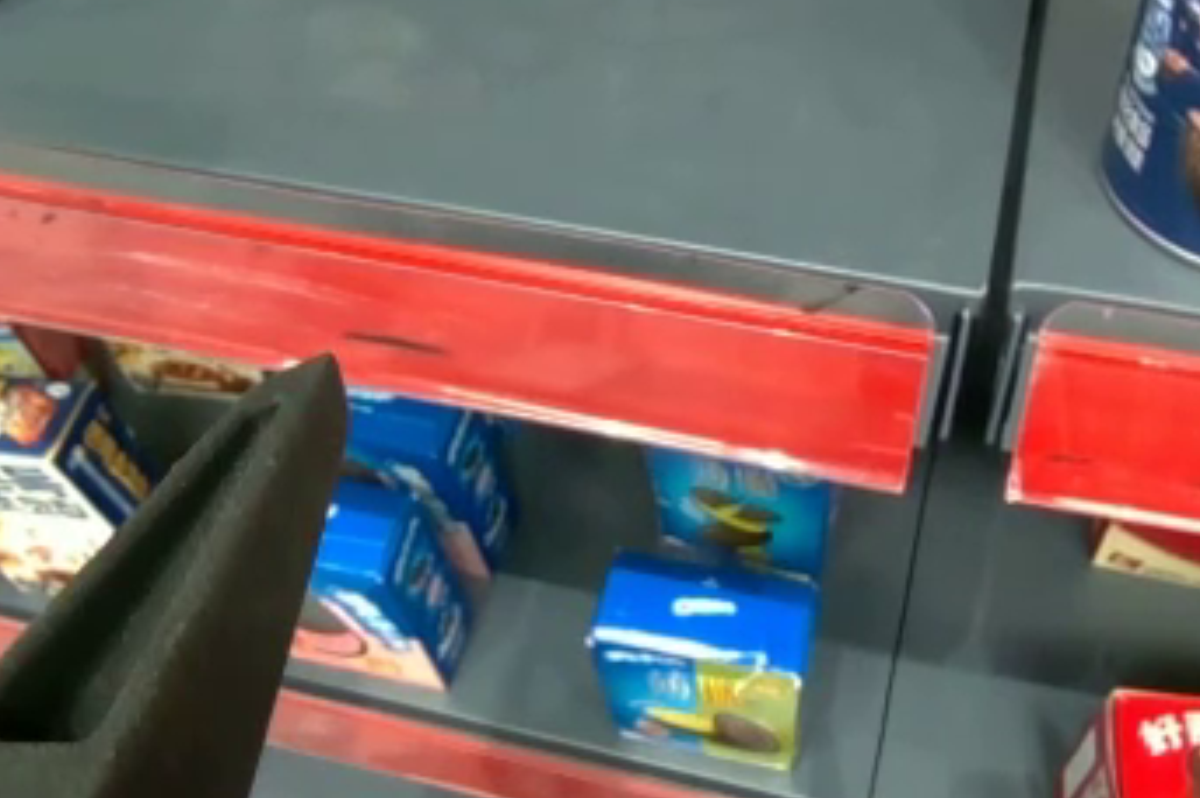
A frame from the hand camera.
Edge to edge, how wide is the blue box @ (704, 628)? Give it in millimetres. Approx. 99 mm.
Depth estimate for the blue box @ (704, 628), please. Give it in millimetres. Approx. 514 mm.
